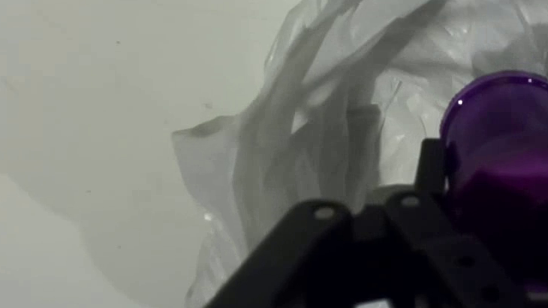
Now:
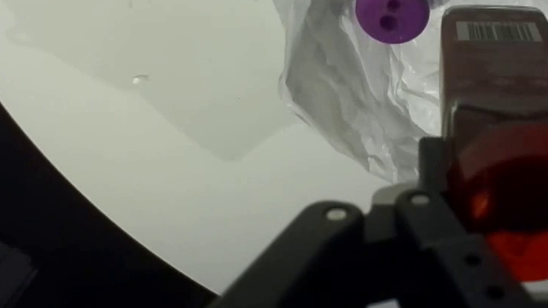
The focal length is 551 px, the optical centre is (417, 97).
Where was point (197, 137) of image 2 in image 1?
[56, 289]
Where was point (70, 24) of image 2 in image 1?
out of view
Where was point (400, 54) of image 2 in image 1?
hidden
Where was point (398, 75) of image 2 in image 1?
hidden
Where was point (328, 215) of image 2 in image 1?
on the gripper
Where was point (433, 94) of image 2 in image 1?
hidden
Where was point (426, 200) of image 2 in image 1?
on the gripper
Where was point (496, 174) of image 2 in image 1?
moved
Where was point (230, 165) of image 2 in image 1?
out of view
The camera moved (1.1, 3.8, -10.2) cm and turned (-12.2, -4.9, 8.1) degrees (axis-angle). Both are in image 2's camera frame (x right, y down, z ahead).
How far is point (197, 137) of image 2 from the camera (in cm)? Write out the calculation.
Same point in image 1: (56, 289)
Lens distortion: small
With the camera's turn undone = (56, 289) rotated by (12.2, 4.9, -8.1) degrees = (156, 199)
Shift in y = 199 - 137 = 62 px
Pixels from centre = 199 - 97 = 102 px
Depth = (focal length · move down - pixels from centre · move ahead) / shift = (551 · 3.8 - 102 · (-10.2)) / 62 = (2093.8 - (-1040.4)) / 62 = 3134.2 / 62 = 50.6 cm
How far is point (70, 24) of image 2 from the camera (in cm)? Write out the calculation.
Same point in image 1: out of view, so can't triangulate
Depth ≈ 44.0 cm
